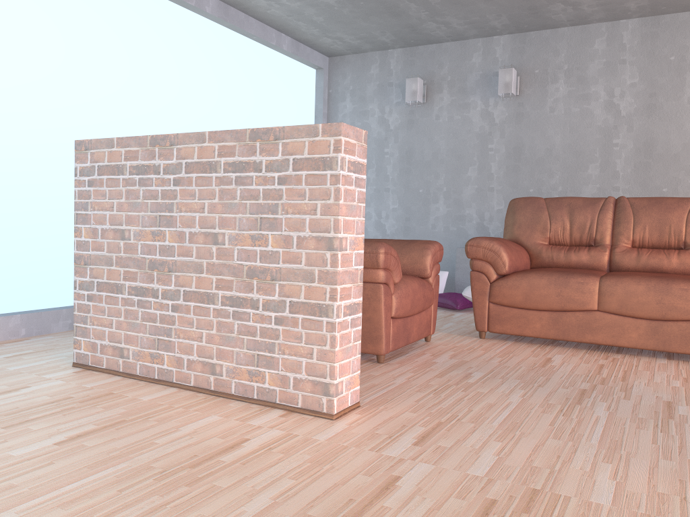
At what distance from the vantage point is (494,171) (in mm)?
5486

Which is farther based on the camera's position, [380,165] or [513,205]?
[380,165]

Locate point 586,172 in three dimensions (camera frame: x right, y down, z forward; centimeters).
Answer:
(207, -73, 511)

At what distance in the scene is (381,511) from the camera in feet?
4.79

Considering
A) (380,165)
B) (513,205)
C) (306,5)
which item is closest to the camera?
(513,205)

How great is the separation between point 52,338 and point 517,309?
2.77m

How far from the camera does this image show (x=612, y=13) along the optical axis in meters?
4.80

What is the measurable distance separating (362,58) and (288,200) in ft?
14.1

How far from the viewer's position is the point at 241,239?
2312 mm

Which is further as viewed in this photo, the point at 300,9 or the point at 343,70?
the point at 343,70

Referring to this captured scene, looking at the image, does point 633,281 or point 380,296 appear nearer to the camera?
point 380,296

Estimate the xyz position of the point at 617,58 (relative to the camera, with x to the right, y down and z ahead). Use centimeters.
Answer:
(227, -167, 497)

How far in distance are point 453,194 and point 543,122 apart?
102cm

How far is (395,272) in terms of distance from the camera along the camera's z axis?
3080mm

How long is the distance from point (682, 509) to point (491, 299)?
2.29m

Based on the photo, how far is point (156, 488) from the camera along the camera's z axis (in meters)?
1.55

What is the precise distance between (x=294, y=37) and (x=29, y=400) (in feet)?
14.2

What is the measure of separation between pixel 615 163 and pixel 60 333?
4.40m

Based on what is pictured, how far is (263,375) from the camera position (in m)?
2.28

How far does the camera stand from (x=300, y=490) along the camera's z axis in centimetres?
156

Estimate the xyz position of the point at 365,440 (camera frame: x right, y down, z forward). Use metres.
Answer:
(0.07, 0.59, 1.94)

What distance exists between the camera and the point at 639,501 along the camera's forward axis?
61.1 inches

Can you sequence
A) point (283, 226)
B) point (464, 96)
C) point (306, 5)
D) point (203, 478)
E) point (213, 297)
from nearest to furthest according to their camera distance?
point (203, 478), point (283, 226), point (213, 297), point (306, 5), point (464, 96)
